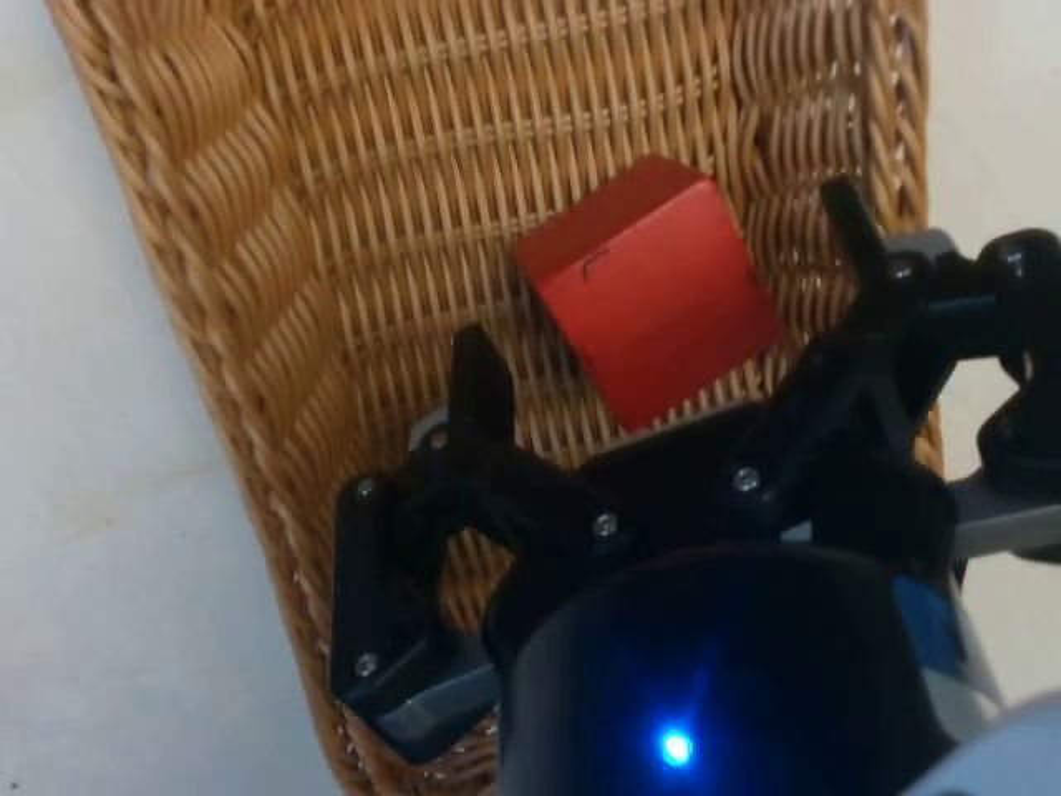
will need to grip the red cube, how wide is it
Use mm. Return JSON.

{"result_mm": 49}

